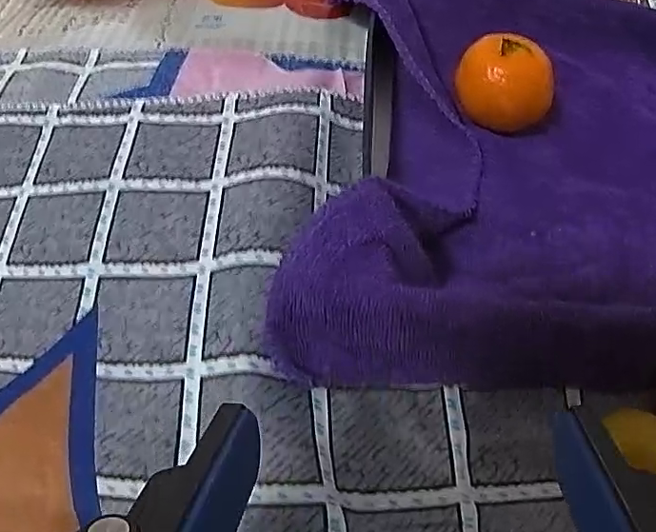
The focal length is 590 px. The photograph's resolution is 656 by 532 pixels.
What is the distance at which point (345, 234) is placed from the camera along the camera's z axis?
164mm

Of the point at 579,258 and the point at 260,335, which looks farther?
the point at 579,258

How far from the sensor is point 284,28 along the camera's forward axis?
0.285 m

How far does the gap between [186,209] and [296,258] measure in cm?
6.8

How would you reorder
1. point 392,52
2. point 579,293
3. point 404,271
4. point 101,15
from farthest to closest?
point 101,15
point 392,52
point 579,293
point 404,271

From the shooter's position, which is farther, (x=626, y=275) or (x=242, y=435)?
(x=626, y=275)

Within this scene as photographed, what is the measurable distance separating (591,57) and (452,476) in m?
0.235

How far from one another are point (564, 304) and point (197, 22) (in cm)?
23.3

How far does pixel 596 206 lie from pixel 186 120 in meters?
0.176

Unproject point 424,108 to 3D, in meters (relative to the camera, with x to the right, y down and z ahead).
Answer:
(0.039, -0.067, 0.238)

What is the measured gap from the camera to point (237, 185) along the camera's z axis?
0.217 metres

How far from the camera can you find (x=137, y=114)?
0.794 feet

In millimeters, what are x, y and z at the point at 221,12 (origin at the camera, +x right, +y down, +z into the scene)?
(-60, -134, 291)

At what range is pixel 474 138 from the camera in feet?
0.754

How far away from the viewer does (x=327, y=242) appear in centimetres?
16.3

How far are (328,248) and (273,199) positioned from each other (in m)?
0.056

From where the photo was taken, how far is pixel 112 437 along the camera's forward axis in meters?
0.162

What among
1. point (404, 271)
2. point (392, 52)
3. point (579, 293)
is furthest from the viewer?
point (392, 52)

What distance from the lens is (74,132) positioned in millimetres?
236

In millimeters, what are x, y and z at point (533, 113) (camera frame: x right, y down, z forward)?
(85, -64, 228)

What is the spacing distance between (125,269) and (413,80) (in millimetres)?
140

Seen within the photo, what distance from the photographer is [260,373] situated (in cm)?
17.1

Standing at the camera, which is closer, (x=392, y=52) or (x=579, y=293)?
(x=579, y=293)
